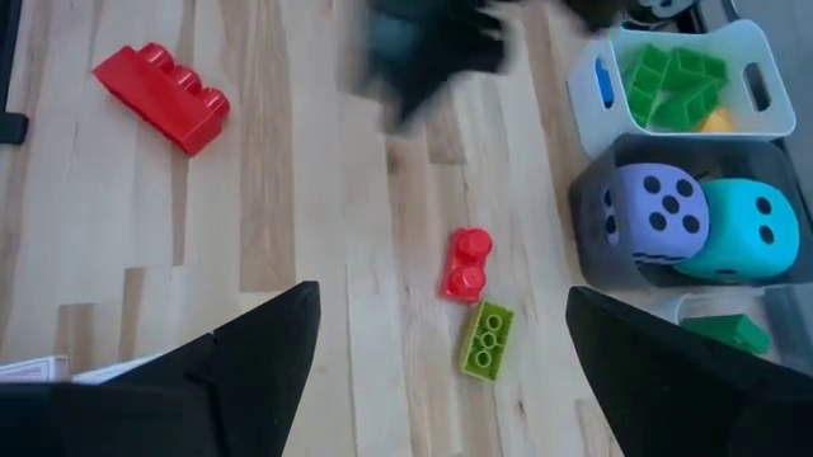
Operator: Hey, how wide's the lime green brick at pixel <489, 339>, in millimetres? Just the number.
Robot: 38
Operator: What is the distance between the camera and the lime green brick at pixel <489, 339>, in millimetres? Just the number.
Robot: 359
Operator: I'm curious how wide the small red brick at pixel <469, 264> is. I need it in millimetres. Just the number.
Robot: 37
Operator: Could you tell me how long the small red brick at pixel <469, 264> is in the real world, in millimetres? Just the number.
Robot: 67
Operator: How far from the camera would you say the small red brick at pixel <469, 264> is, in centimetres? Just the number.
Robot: 35.7
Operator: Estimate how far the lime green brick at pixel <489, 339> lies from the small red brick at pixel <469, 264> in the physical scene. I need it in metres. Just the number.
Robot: 0.068
